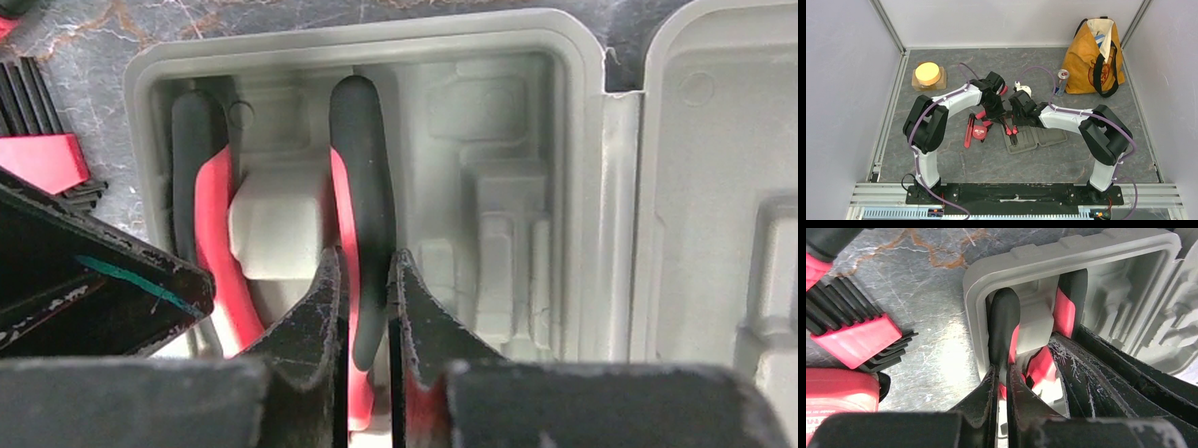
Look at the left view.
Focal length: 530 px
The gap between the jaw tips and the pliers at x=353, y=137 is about 1.5 inches.
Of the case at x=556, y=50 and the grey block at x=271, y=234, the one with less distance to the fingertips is the grey block.
